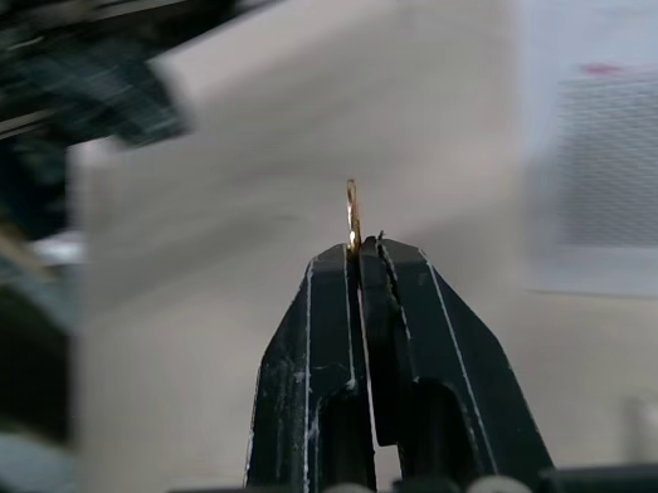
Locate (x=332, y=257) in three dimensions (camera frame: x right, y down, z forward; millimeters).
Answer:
(1, 2, 86)

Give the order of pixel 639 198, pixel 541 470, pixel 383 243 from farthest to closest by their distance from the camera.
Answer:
pixel 639 198, pixel 383 243, pixel 541 470

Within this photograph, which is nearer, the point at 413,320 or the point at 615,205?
the point at 413,320

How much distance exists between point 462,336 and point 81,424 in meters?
0.262

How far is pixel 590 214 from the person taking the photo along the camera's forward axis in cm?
19.8

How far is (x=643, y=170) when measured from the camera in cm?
17.8

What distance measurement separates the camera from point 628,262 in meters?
0.208

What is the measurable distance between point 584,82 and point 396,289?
5.15 inches

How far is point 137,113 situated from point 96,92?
1.6 centimetres

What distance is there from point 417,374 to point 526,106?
0.145 m

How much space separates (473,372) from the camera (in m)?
0.064

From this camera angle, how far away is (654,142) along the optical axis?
0.170m

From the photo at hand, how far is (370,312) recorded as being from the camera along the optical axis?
75 mm

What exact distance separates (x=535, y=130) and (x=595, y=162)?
0.082 ft

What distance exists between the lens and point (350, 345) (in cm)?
6.7

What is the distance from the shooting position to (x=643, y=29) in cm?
14.8

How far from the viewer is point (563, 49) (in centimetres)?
15.9

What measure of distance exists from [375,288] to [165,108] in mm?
97

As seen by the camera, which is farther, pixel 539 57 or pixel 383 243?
pixel 539 57

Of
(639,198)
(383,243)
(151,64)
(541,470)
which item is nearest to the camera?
(541,470)

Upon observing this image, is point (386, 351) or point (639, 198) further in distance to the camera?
point (639, 198)

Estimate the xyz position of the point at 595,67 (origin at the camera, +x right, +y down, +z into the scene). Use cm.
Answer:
(8.6, -5.8, 15.9)

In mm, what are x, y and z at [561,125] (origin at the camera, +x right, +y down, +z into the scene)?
(83, -43, 177)
